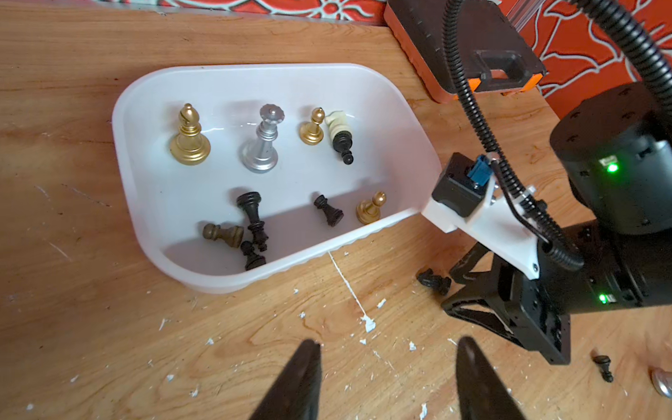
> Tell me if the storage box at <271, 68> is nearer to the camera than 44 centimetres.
Yes
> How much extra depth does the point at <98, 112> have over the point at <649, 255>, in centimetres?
13.1
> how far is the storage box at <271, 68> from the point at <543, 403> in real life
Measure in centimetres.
39.0
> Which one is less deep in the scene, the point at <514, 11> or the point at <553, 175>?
point at <553, 175>
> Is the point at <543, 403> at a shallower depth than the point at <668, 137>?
No
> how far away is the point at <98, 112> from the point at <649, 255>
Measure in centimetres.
40.9
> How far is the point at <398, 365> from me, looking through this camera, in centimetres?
28.0
